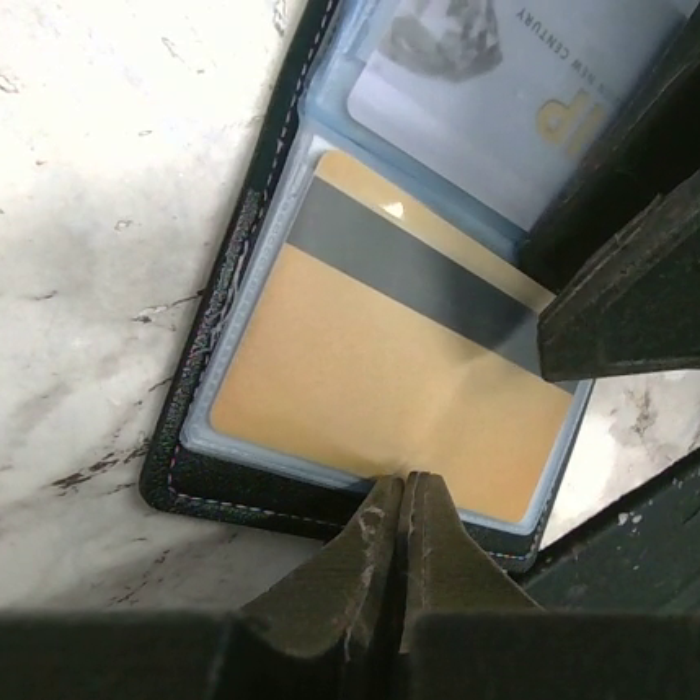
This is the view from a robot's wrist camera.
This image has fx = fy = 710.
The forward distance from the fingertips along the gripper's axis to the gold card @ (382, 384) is 1.4 centimeters.
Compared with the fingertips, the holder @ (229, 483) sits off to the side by 3.3 centimeters left.
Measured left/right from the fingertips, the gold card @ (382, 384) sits 0.5 centimeters left.
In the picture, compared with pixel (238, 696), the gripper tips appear higher.
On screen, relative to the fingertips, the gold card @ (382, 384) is higher.
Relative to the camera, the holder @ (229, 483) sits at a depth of 13.1 centimeters.
